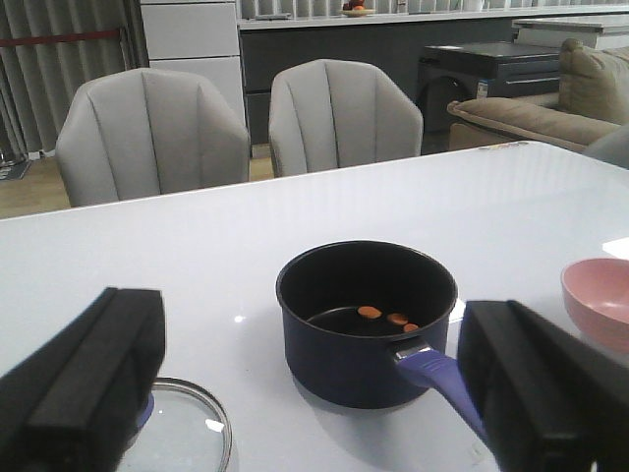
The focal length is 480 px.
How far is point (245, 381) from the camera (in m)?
0.463
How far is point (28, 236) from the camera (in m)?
0.762
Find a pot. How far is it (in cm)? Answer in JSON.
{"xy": [334, 359], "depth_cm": 40.3}
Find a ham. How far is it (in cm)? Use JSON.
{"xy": [398, 319], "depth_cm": 52.3}
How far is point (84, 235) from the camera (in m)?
0.762
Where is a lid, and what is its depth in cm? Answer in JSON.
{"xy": [182, 433], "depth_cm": 41.0}
